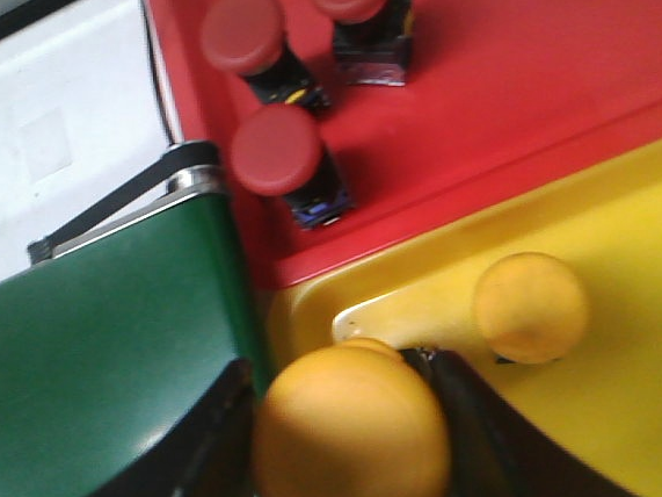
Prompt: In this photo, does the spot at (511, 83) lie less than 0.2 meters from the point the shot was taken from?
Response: no

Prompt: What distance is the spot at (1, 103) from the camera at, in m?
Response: 0.377 meters from the camera.

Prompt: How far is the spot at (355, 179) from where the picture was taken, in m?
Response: Estimated at 0.297 meters.

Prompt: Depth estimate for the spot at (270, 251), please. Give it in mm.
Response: The camera is 290 millimeters from the spot at (270, 251).

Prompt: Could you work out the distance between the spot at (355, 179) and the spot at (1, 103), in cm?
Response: Somewhere around 24.8 centimeters.

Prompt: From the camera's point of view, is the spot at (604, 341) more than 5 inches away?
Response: yes

